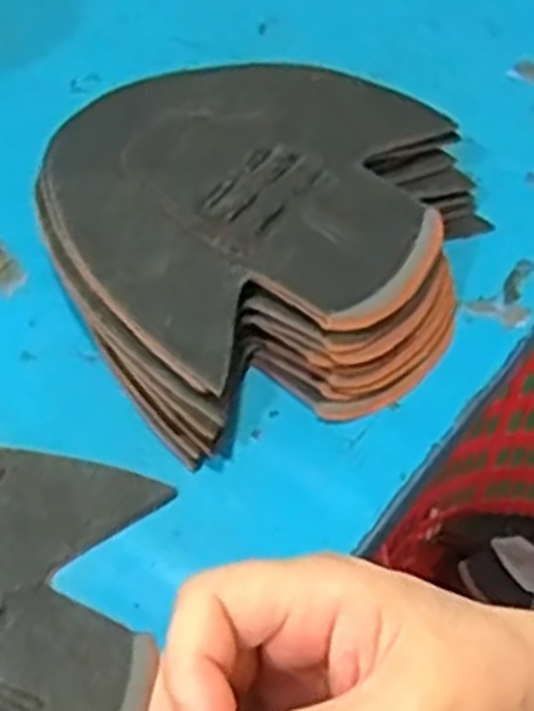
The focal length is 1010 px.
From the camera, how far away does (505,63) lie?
0.61 m

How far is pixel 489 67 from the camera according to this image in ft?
1.99

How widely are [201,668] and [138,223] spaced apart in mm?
238

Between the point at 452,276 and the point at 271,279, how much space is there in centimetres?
10.2

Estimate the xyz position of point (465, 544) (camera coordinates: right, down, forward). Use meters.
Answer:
(0.244, 0.234, 1.249)

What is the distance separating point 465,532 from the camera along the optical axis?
4.165 feet

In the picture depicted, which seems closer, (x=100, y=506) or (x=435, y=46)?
(x=100, y=506)

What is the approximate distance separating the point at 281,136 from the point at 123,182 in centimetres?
7.8

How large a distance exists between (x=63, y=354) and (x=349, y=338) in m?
0.12

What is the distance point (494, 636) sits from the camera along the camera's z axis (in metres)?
0.27

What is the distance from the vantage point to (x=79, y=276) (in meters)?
0.43

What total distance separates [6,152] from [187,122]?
9.9cm

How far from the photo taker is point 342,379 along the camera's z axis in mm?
426

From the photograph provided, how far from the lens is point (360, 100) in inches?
19.95

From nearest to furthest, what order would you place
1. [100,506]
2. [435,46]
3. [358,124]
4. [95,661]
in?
1. [95,661]
2. [100,506]
3. [358,124]
4. [435,46]

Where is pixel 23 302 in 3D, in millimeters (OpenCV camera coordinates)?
(-109, -24, 452)

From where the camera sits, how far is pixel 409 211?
1.526 feet

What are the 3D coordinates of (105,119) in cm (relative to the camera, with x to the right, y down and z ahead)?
(-7.7, -11.0, 49.0)

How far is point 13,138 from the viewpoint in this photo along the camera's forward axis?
1.722ft

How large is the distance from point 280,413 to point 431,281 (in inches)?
3.58

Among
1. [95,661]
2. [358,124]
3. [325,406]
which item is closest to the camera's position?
[95,661]

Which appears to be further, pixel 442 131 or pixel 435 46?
pixel 435 46

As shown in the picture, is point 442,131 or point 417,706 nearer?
point 417,706
